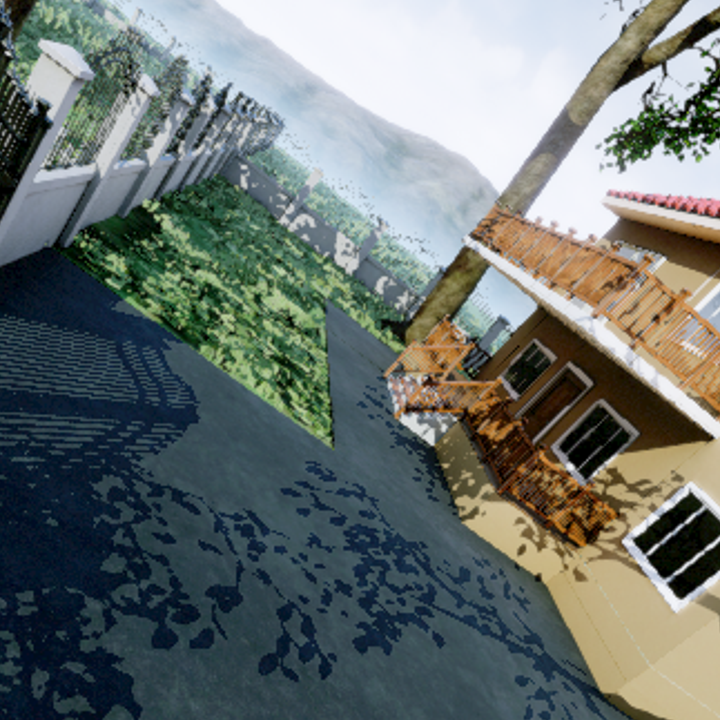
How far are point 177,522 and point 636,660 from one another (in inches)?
295

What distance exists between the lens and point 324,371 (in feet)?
49.7

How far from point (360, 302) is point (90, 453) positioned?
64.9 ft

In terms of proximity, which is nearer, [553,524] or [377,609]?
[377,609]

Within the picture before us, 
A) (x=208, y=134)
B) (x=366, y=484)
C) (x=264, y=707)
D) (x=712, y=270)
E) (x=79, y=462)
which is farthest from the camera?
(x=208, y=134)

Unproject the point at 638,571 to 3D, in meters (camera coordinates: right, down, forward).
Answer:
(4.29, 3.41, 11.67)

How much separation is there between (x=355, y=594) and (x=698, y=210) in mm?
12565

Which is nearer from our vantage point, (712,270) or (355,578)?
(355,578)

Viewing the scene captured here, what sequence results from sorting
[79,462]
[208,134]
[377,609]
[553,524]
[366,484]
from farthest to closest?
[208,134], [553,524], [366,484], [377,609], [79,462]

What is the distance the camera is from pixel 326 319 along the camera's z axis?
1990 cm

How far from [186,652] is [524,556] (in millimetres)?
9202

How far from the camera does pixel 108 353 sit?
8.44m

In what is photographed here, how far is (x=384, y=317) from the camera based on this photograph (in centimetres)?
2681

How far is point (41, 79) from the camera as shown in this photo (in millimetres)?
6764

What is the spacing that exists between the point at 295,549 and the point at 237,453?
1612 millimetres

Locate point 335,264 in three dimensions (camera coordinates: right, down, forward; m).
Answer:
(-1.21, -3.58, 29.92)

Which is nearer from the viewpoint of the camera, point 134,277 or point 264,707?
point 264,707

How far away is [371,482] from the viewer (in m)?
11.2

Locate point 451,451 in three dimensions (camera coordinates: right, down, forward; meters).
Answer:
(1.79, 1.99, 15.17)

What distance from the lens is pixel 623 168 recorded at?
1267 inches

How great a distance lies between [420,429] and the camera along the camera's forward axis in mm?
15984

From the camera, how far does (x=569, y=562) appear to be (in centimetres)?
1309

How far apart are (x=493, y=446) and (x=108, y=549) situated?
31.8ft
